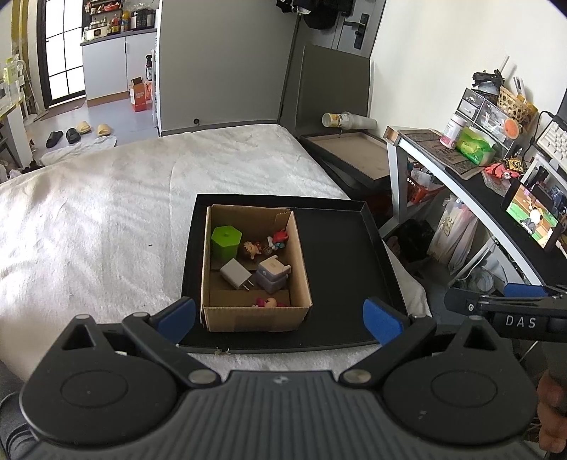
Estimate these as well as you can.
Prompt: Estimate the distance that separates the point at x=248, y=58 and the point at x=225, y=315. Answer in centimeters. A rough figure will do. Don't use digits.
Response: one hundred fifty-three centimetres

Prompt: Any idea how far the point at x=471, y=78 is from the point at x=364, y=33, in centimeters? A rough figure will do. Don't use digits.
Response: fifty-eight centimetres

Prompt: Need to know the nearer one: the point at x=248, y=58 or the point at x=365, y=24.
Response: the point at x=365, y=24

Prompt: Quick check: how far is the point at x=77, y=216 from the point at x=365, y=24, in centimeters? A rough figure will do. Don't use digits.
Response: one hundred thirty-two centimetres

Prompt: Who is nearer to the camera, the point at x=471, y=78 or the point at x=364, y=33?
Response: the point at x=471, y=78

